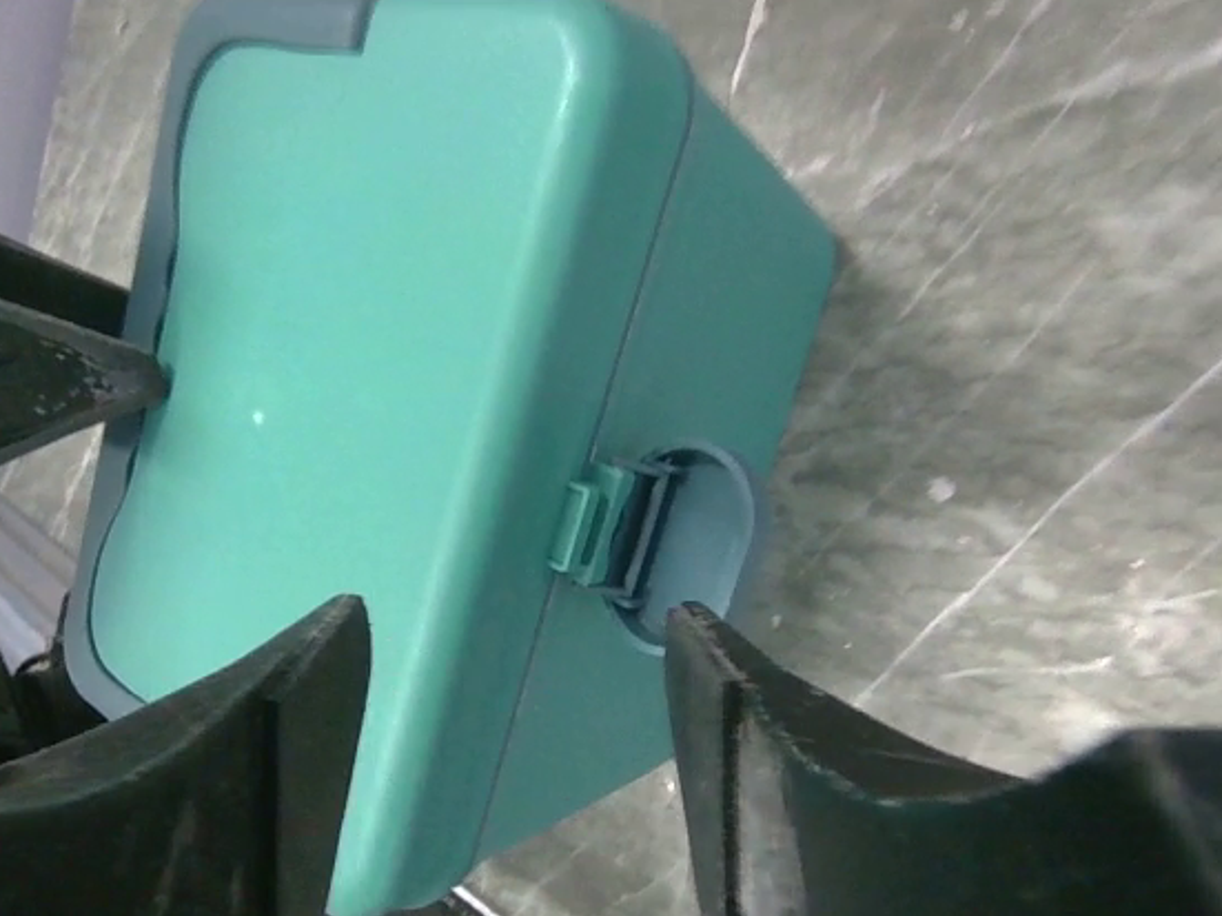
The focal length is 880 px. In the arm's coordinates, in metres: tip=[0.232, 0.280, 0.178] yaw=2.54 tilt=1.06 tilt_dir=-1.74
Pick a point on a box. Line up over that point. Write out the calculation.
Box: pixel (477, 300)
Going straight down, the gripper lands at: (842, 577)
Offset right in the picture ≈ -0.024 m
Offset up in the picture ≈ 0.060 m
Picture right, in the arm's axes = (cos(yaw), sin(yaw)) = (cos(2.54), sin(2.54)) = (-0.824, 0.566)
Picture up, in the arm's axes = (-sin(yaw), cos(yaw)) = (-0.566, -0.824)
Move = offset right × picture right + offset up × picture up = -0.024 × (-0.824, 0.566) + 0.060 × (-0.566, -0.824) = (-0.014, -0.063) m
Target = tip + move = (0.232, 0.280) + (-0.014, -0.063) = (0.218, 0.217) m
Distance to move = √((-0.014)² + (-0.063)²) = 0.065 m
Lined up already (within 0.02 m)? 0.065 ≥ 0.02, so no
